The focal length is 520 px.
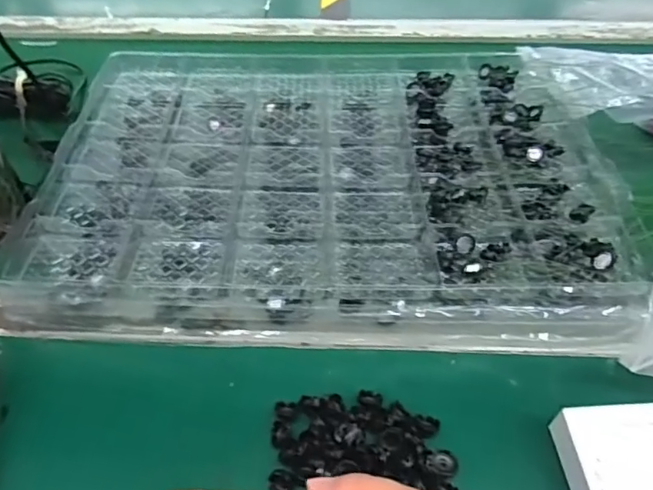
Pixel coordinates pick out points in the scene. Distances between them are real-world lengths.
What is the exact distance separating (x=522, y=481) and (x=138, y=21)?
684 mm

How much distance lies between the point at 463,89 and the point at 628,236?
222 millimetres

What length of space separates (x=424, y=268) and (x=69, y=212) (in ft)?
0.88

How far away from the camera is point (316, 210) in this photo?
16.22 inches

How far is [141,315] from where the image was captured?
0.38 m

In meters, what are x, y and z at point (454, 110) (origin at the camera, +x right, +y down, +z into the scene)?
(0.123, -0.129, 0.506)

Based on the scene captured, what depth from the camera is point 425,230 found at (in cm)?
39.7

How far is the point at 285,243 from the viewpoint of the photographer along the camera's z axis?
1.273ft

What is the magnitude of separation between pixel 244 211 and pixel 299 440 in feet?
0.58

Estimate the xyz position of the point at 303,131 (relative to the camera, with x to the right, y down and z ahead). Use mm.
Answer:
(-22, -106, 491)

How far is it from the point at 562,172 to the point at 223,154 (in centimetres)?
28.6

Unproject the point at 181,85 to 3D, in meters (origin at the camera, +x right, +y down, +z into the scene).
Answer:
(-0.146, -0.161, 0.526)

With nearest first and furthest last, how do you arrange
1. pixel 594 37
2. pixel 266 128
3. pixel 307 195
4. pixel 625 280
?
pixel 625 280 < pixel 307 195 < pixel 266 128 < pixel 594 37

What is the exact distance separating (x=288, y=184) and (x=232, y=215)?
57 mm

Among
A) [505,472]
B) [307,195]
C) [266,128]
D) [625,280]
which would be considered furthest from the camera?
[266,128]

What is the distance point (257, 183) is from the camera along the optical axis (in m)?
0.43

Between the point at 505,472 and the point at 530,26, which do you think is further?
the point at 530,26

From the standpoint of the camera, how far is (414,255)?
1.248 ft

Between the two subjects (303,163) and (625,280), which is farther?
(303,163)

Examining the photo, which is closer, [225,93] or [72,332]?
[72,332]

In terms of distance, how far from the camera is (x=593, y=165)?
0.44 m

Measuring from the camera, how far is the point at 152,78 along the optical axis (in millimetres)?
532

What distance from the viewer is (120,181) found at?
429mm
